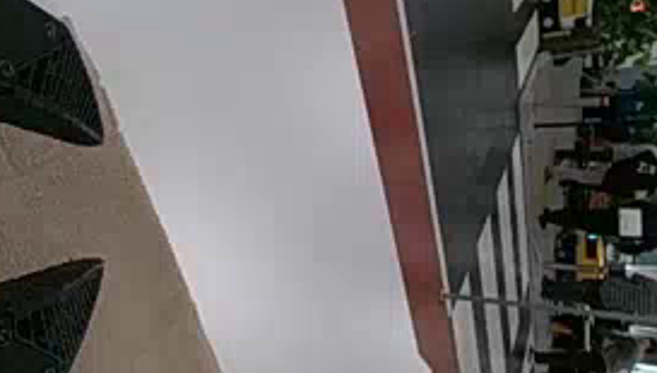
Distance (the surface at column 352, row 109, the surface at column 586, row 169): 27 feet.
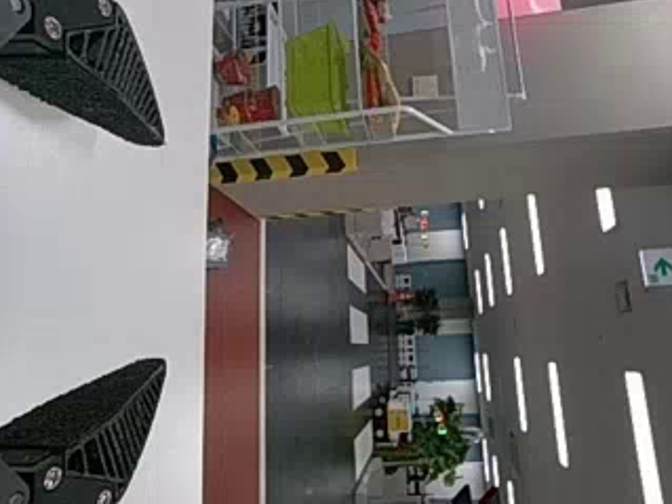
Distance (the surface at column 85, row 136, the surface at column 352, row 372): 22 feet.
